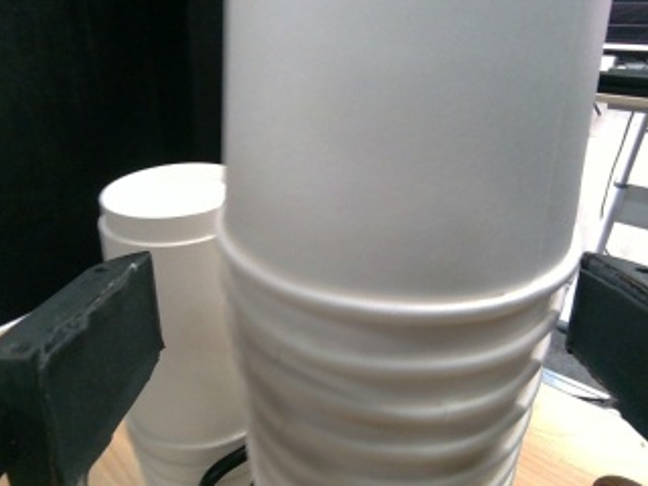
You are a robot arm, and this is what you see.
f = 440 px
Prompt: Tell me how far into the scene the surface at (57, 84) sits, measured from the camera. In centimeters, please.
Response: 106.1 centimeters

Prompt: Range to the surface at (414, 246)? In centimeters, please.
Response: 8.0 centimeters

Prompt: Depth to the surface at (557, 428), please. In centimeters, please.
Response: 35.8 centimeters

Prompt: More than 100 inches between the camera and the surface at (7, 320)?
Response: no

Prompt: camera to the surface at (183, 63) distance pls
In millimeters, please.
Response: 1259 millimeters

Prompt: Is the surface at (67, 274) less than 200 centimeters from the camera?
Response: yes

